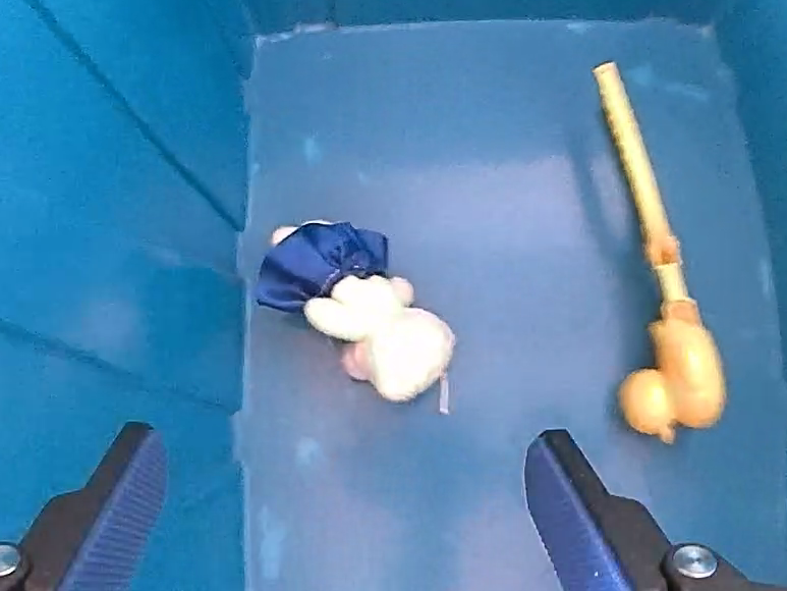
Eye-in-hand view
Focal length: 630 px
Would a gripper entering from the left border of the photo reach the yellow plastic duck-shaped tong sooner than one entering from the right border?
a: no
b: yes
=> a: no
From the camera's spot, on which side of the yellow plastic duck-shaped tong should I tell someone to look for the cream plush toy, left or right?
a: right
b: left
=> b: left
